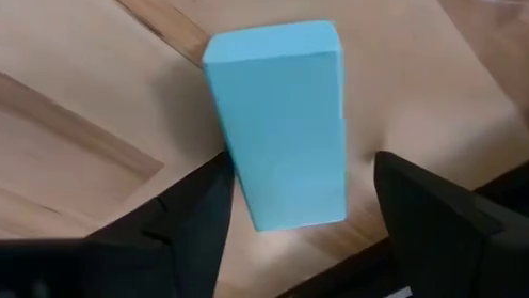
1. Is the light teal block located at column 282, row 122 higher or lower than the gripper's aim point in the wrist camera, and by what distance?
2.2 centimetres up
